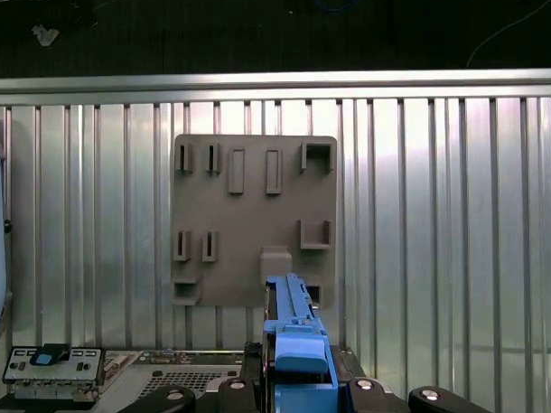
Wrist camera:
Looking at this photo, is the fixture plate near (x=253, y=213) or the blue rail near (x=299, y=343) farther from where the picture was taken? fixture plate
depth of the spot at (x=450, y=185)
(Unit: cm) 46.2
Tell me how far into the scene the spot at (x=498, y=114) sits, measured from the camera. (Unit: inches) 18.2
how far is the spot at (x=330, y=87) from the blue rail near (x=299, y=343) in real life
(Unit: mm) 404
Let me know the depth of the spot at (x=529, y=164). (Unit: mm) 463
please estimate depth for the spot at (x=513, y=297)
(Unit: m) 0.461
